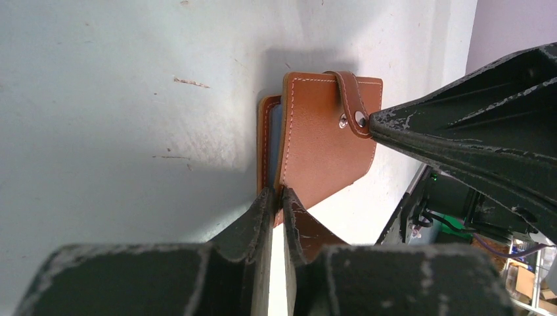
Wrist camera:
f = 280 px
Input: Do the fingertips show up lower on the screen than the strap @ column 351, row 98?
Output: yes
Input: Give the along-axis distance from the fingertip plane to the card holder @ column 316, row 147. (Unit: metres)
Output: about 0.022 m
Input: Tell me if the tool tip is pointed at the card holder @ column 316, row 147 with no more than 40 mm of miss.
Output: yes
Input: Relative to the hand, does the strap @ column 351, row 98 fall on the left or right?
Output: right
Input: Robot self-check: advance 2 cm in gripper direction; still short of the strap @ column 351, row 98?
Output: yes
